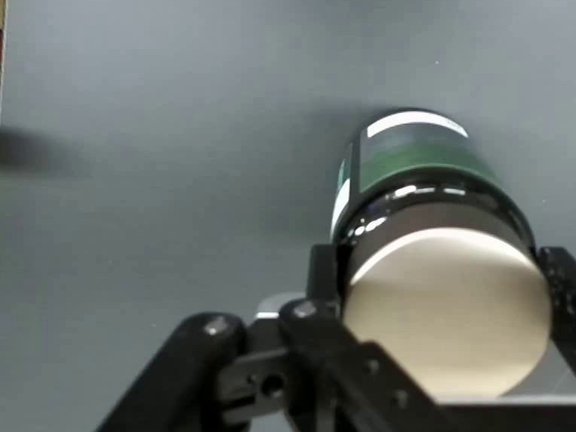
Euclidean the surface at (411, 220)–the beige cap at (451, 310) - 1.0 inches
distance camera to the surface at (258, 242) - 10.5 inches
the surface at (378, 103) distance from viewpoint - 9.2 inches
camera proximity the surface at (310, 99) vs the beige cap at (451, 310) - the beige cap at (451, 310)
